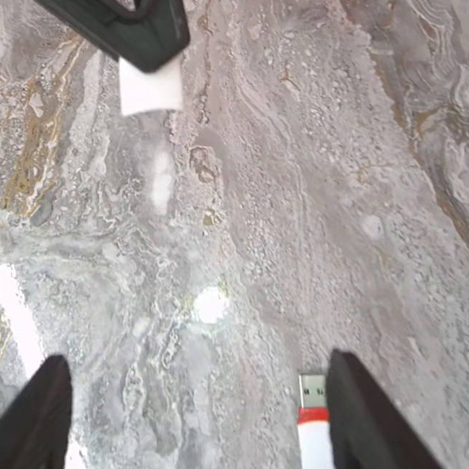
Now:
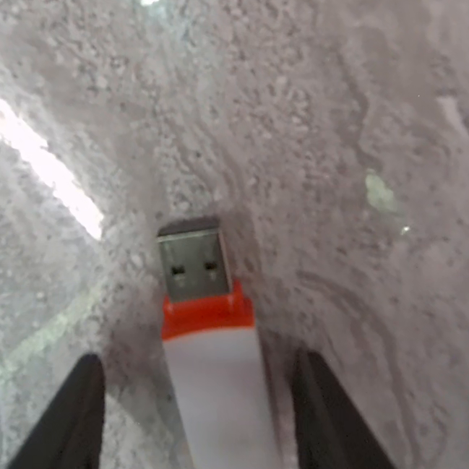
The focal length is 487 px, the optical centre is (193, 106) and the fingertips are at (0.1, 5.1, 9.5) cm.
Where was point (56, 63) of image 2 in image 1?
[266, 299]
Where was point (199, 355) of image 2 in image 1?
[312, 435]
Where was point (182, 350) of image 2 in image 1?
[306, 430]
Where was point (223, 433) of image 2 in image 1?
out of view
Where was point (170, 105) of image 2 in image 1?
[307, 323]
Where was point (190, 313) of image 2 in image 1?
[310, 412]
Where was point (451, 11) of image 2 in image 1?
[409, 304]
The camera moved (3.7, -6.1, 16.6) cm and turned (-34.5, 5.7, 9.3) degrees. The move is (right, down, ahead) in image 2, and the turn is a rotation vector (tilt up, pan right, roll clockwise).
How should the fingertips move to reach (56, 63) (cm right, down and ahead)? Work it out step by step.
Match in image 1: (266, 299)
Lens distortion: small
Corrected for the turn = (266, 299) rotated by (34.5, -5.7, -9.3) degrees = (219, -14)
Parallax in x = 219 - 56 = 163 px
Pixels from centre = 219 - 193 = 26 px
Depth = (focal length · move right - pixels from centre · move ahead) / parallax = (487 · 3.7 - 26 · 16.6) / 163 = (1801.9 - 431.6) / 163 = 1370.3 / 163 = 8.4 cm
Right of the camera = (x - centre x) · depth / focal length = (56 - 193) · 8.4 / 487 = -2.4 cm
Down from the camera = (y - centre y) · depth / focal length = (63 - 106) · 8.4 / 487 = -0.7 cm
From the fingertips = (right, down, depth) - fingertips = (-2.4, -0.7, 8.4) - (0.1, 5.1, 9.5) = (-2.5, -5.8, -1.1) cm
Between the fingers? no
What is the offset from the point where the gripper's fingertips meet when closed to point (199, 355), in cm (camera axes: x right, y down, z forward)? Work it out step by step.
Match in image 1: (312, 435)
Lens distortion: small, but non-square pixels can throw off triangulation
Estimated depth ≈ 8.8 cm
Right of the camera ≈ 0.1 cm
Down from the camera ≈ 4.2 cm
From the fingertips = (right, down, depth) - fingertips = (0.1, 4.2, 8.8) - (0.1, 5.1, 9.5) = (0.0, -0.9, -0.7) cm
Between the fingers? maybe
